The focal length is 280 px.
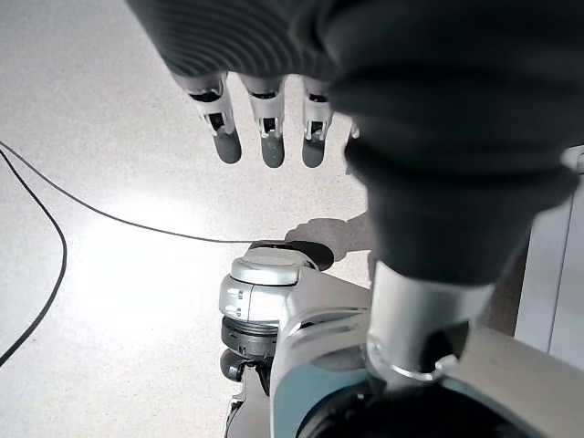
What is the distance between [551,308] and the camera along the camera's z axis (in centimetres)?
53.8

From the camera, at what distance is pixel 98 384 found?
2.053 ft

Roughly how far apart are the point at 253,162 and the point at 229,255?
0.216 meters

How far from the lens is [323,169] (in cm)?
63.4

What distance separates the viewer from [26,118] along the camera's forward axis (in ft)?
1.932

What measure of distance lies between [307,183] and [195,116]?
283mm

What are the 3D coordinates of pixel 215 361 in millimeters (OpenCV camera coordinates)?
(-164, 275, 636)

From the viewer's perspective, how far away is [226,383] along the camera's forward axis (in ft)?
2.096

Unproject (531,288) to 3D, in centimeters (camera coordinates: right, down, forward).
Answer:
(51.2, 10.0, 58.8)

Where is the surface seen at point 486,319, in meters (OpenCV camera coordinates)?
(0.503, 0.198, 0.708)

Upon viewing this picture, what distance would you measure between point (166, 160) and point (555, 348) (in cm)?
85.4

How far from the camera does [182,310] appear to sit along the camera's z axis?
626mm

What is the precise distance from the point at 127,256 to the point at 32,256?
7.69 inches

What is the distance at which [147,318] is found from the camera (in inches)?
24.51

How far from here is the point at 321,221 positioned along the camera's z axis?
641 millimetres

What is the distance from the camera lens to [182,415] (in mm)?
636

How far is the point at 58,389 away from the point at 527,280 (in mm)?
1053

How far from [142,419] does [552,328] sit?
0.869m
